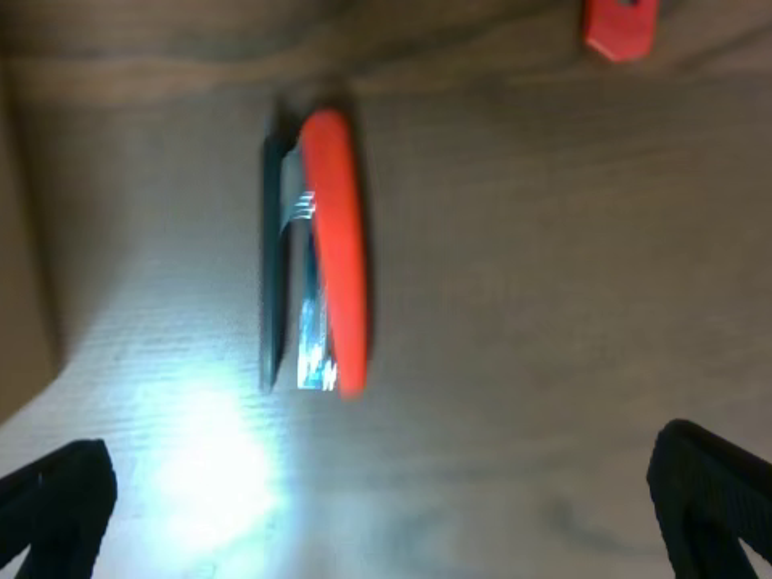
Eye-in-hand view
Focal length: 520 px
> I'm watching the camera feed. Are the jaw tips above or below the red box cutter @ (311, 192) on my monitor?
In the picture, the jaw tips are below the red box cutter @ (311, 192).
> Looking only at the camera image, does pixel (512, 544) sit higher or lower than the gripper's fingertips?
In the camera image, pixel (512, 544) appears lower than the gripper's fingertips.
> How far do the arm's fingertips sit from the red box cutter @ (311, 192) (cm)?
The fingertips are 10.9 cm from the red box cutter @ (311, 192).
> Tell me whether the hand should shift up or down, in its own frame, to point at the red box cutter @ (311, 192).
In the end effector's frame, the vertical direction toward the red box cutter @ (311, 192) is up.
